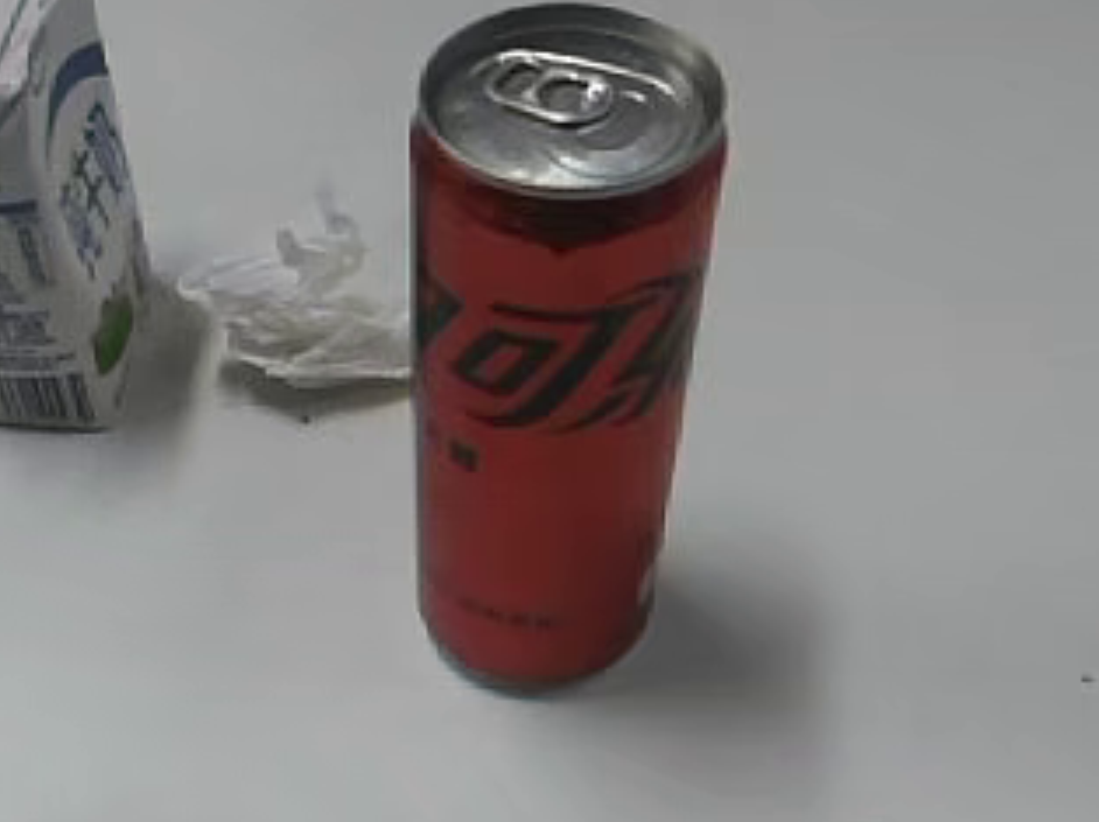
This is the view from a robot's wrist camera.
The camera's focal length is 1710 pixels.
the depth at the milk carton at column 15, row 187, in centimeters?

Around 39.1 centimeters.

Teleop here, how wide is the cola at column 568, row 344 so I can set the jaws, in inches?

That'd be about 2.1 inches.

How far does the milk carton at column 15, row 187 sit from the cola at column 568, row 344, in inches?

That's roughly 5.9 inches.

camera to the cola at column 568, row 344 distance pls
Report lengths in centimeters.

I'd say 31.3 centimeters.

